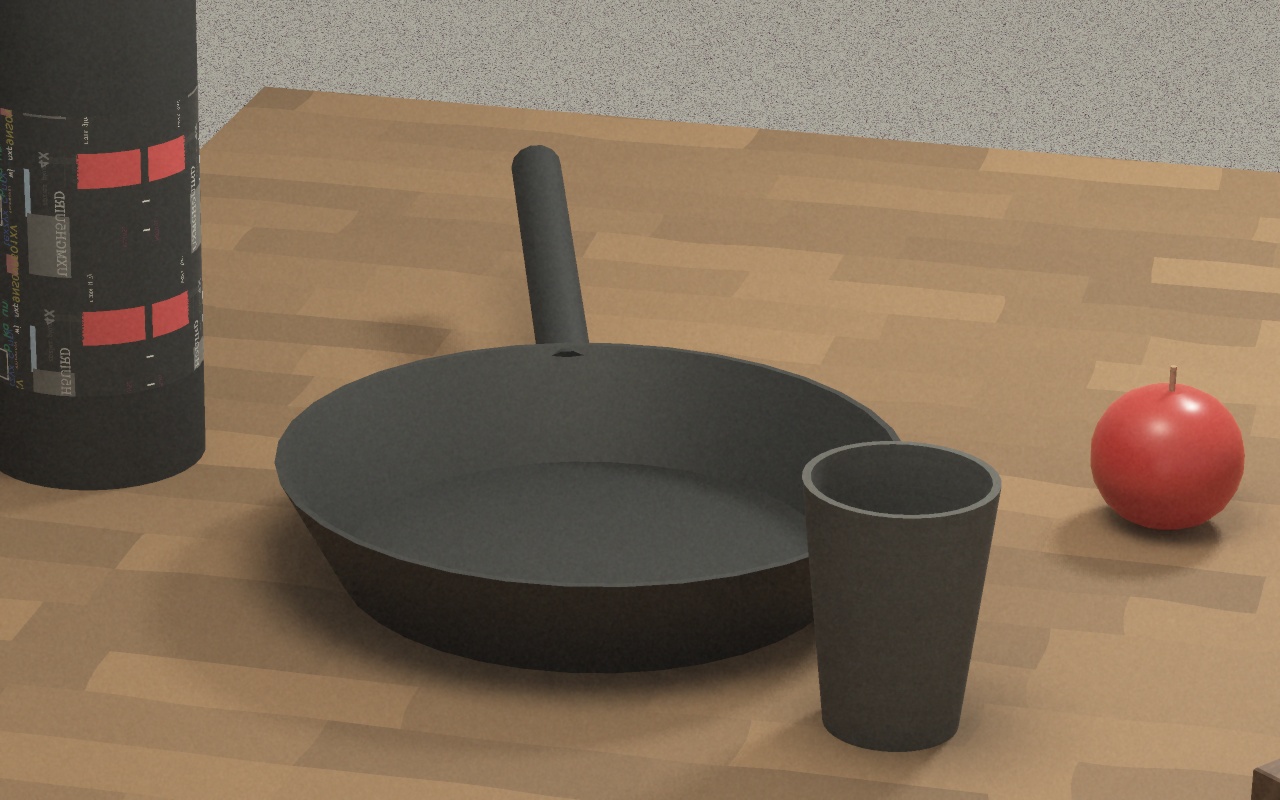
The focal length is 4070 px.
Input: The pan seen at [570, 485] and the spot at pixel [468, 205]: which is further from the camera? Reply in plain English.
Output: The farther one is the spot at pixel [468, 205].
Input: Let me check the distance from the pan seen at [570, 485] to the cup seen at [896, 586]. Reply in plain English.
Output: I'd say 0.26m.
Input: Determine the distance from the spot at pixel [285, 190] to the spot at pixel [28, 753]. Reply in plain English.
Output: Best guess: 0.60m.
